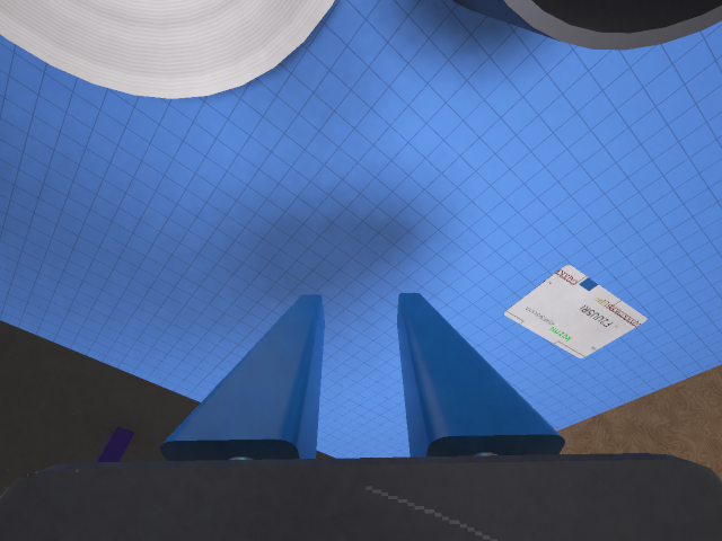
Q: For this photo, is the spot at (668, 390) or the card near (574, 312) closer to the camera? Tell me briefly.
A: It's the card near (574, 312).
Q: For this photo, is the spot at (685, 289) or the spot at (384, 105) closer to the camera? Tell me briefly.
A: It's the spot at (384, 105).
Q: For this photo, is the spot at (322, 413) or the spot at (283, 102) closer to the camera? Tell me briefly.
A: It's the spot at (283, 102).
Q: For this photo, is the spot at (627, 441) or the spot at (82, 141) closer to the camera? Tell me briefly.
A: It's the spot at (82, 141).
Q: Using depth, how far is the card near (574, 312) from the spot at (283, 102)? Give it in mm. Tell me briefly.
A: Around 228 millimetres.
